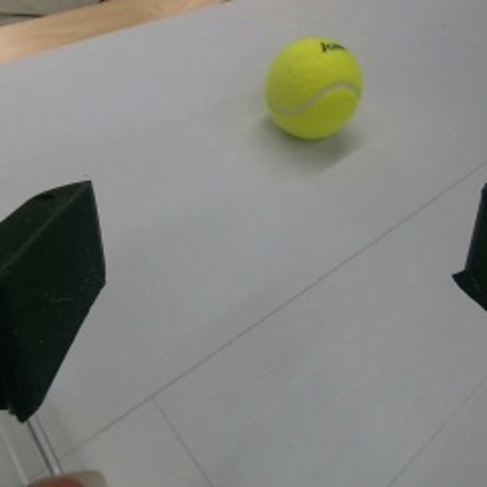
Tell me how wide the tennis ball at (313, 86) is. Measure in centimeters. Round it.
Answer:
about 6 cm
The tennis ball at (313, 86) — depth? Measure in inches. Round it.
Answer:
about 11 in
